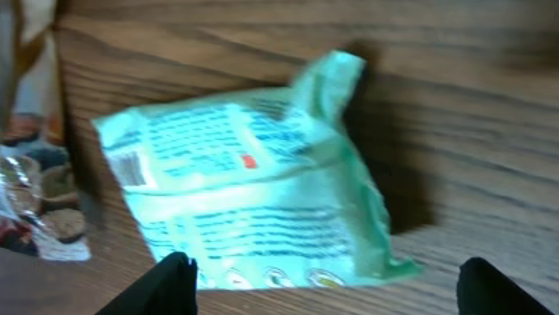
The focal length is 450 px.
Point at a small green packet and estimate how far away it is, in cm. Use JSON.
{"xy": [253, 196], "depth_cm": 14.8}
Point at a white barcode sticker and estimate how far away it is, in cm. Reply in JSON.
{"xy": [129, 170], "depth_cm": 17.0}
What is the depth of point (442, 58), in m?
0.137
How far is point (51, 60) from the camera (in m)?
0.199
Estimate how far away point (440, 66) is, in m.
0.138
